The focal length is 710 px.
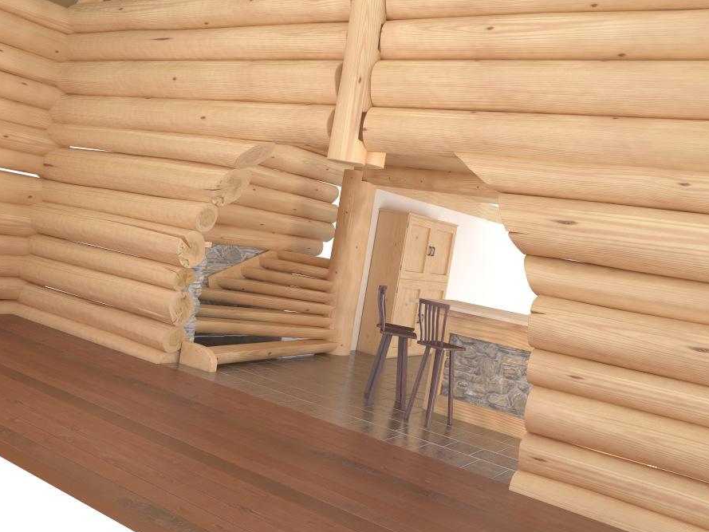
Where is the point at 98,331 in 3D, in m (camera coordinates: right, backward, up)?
(-3.28, -9.14, -0.84)

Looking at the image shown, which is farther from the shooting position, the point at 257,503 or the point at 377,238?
the point at 377,238

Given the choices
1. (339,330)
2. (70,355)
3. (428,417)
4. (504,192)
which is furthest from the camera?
(339,330)

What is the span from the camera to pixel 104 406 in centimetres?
638

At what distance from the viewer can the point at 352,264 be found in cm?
1113

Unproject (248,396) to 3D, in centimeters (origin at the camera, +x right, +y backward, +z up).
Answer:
(-113, -760, -139)

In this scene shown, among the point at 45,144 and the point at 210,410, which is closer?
the point at 210,410

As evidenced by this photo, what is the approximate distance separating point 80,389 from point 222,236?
421 cm

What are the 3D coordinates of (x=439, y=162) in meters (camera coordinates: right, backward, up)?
(1.14, -9.43, 1.39)

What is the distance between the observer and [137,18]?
30.1 ft

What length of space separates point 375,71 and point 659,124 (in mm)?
2769

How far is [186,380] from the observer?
25.7 ft

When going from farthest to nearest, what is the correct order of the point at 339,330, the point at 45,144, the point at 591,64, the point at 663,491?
the point at 339,330 > the point at 45,144 > the point at 591,64 > the point at 663,491

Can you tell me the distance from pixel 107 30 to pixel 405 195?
17.9 ft

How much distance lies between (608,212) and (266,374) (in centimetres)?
481

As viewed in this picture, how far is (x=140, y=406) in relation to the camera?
656cm

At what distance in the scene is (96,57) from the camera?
9.75 m

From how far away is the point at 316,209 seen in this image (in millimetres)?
12310

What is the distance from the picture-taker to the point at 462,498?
5.48 metres

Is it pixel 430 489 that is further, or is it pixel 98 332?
pixel 98 332

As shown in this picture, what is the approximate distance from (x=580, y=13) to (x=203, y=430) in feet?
15.8

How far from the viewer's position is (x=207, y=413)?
668cm

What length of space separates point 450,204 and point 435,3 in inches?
289
